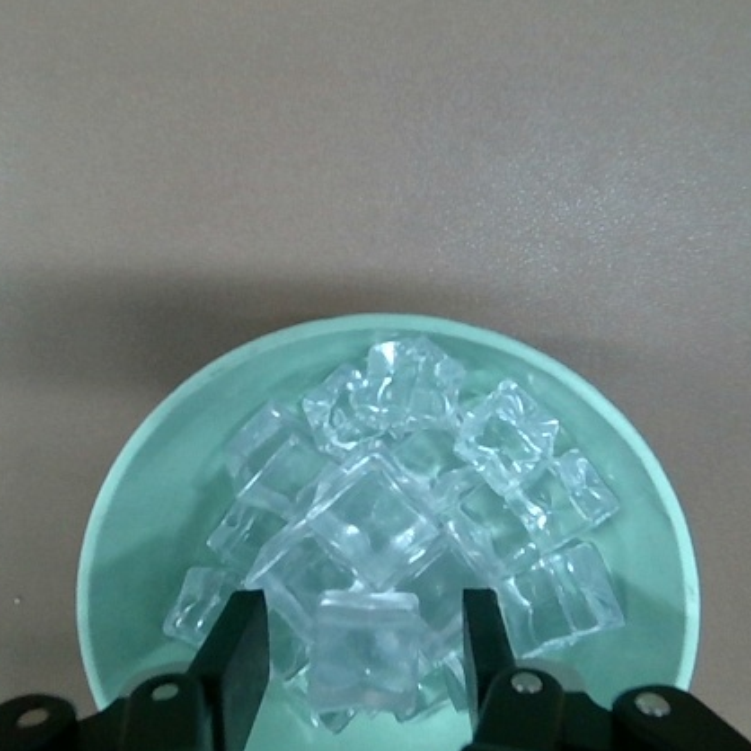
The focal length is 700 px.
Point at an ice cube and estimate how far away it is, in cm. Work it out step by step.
Position in the image: (561, 599)
Opposite edges: (541, 558), (572, 643)
Size in the image = √((572 − 541)² + (643 − 558)²) = 90 px
Actual size ≈ 2.1 cm
Distance = focal length × actual size ÷ size in the image = 700 × 2.1 ÷ 90 = 16.3 cm
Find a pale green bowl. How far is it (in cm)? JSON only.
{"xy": [162, 491], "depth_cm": 16.4}
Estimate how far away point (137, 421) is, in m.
0.20
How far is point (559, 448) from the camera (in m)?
0.17
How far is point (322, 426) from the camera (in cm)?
17.3
